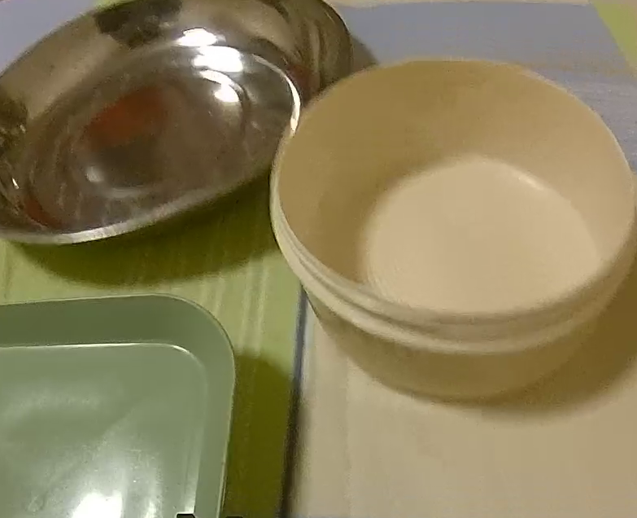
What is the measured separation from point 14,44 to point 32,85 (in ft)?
0.470

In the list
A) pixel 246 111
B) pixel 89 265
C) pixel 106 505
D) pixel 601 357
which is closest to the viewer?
pixel 106 505

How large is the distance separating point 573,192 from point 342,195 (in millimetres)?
90

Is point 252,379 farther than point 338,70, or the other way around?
point 338,70

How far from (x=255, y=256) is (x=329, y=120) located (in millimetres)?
64

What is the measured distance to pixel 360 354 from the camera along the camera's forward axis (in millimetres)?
191

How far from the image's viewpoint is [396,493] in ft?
0.575

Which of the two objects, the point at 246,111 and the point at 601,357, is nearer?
the point at 601,357

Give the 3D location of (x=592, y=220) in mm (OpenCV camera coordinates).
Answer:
(102, -18, 211)

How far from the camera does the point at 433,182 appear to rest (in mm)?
249

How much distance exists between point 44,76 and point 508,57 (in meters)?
0.260

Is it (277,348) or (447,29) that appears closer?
(277,348)

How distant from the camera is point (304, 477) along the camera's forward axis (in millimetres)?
183

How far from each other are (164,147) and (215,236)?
0.213ft

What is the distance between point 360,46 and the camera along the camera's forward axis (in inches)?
12.69

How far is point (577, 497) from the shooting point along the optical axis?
0.164 metres

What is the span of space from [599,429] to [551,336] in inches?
1.86

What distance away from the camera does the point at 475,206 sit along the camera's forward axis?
23.8 cm

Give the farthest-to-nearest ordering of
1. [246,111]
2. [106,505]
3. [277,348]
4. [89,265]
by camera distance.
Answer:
[246,111], [89,265], [277,348], [106,505]

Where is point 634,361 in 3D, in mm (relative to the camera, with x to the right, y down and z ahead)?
(110, 29, 188)

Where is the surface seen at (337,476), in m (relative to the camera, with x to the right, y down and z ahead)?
(0.007, 0.067, 0.182)

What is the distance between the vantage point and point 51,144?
0.307m

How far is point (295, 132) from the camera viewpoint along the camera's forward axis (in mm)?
202
